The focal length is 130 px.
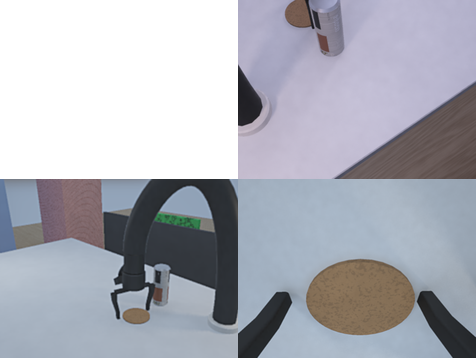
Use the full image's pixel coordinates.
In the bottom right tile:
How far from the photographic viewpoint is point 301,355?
170 millimetres

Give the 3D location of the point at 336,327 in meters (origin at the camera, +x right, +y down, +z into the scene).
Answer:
(-0.020, 0.056, 0.125)

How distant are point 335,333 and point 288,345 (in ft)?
0.210

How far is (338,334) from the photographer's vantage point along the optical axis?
5.51 inches

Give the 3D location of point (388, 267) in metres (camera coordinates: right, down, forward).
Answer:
(0.020, -0.001, 0.086)

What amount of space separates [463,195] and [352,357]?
195mm

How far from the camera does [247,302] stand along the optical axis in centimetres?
11.1

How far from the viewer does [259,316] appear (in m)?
0.080

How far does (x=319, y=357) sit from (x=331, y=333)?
6.0cm

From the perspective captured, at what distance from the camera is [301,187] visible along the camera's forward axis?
0.209 ft

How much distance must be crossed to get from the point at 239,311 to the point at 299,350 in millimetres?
83

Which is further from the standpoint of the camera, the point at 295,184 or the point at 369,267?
the point at 369,267

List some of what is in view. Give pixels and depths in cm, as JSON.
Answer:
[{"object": "coaster", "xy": [360, 297], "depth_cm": 10.2}]

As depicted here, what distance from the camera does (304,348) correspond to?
159mm

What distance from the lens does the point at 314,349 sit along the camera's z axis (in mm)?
160

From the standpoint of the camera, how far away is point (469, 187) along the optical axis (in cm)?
6.3
